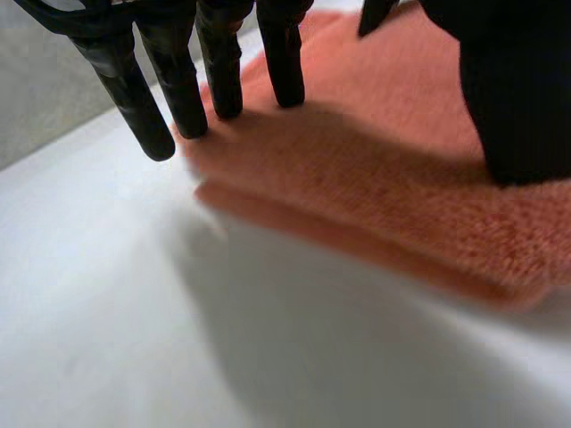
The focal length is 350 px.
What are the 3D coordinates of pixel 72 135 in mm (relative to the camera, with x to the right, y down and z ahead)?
(-321, -122, 521)

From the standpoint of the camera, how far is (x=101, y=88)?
1.842 ft

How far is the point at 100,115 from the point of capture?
57.0cm

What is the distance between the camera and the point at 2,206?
14.39 inches

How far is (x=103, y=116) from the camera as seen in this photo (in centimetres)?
54.8

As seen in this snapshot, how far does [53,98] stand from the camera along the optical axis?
1.748 ft

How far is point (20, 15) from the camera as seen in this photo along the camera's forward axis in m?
0.481

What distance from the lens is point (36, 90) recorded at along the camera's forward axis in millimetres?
517

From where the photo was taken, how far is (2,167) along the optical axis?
528 millimetres

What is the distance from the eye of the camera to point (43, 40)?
0.502 m

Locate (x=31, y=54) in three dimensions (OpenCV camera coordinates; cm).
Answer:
(-36.7, -23.4, 50.1)

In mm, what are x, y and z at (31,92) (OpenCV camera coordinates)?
(-379, -186, 516)
